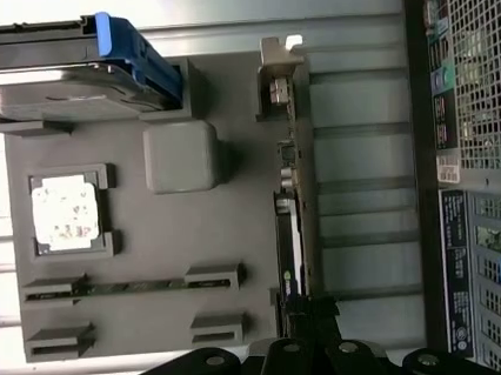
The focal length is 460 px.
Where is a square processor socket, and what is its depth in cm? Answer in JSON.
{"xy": [67, 195], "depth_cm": 31.2}
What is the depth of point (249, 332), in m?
0.330
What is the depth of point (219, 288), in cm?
31.1
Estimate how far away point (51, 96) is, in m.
0.217
